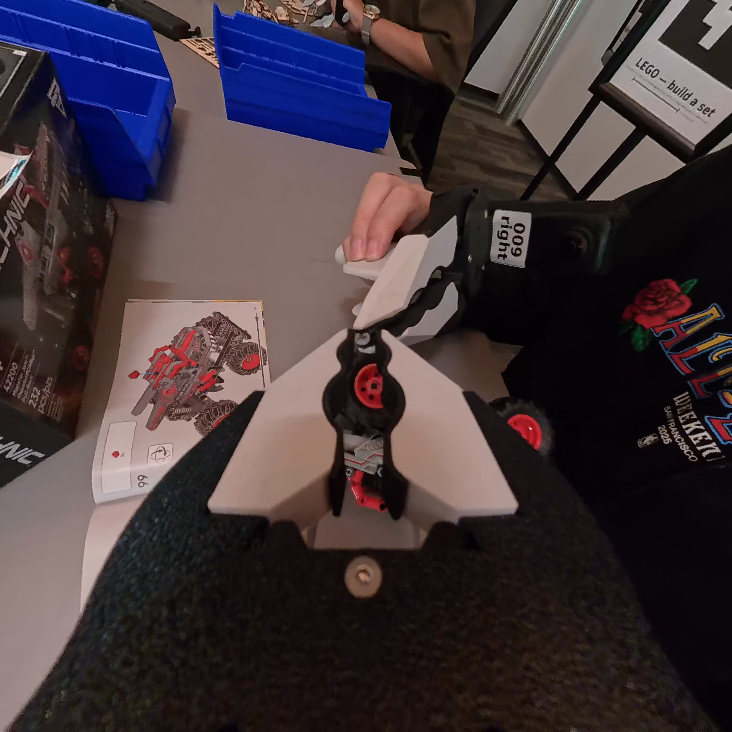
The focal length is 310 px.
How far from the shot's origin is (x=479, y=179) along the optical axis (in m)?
2.39

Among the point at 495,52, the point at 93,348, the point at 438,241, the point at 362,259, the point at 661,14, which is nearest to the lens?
the point at 438,241

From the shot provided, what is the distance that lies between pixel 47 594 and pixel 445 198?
346 millimetres

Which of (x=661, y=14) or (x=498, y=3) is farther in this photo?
(x=498, y=3)

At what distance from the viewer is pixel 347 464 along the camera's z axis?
8.96 inches

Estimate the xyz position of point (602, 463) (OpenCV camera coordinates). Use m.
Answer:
(0.221, 0.091, 0.287)

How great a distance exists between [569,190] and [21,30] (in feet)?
11.01

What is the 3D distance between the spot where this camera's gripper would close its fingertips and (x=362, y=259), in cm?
7.0

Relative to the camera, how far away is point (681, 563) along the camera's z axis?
229mm

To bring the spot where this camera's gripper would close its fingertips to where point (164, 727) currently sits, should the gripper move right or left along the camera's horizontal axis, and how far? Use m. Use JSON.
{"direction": "left", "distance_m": 0.024}

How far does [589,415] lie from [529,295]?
6.02 inches

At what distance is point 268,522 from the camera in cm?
6.2

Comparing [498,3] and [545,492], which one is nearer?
[545,492]

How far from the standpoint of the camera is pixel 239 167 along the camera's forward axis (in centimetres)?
45.2

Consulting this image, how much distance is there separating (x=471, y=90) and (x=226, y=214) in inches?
167.46

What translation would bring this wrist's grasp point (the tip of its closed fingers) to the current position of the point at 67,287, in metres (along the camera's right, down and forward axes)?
(-0.230, -0.046, 0.084)

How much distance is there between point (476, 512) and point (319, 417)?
0.05 meters

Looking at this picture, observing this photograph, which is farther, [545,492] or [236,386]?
[236,386]

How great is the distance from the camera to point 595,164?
239.2 cm

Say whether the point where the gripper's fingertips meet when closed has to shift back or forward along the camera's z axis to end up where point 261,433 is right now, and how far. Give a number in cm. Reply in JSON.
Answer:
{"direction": "back", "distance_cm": 7.1}

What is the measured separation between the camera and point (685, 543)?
8.95 inches

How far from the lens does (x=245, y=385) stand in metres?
0.29

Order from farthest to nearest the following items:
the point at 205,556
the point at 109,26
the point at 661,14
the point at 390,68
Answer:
the point at 390,68
the point at 661,14
the point at 109,26
the point at 205,556

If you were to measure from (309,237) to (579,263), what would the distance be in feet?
1.08

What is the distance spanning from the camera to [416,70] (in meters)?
0.81

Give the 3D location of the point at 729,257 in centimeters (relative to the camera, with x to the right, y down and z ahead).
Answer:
(27.8, -8.3, 23.4)

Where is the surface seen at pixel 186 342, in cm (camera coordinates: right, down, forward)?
(-17.6, -2.3, 30.0)
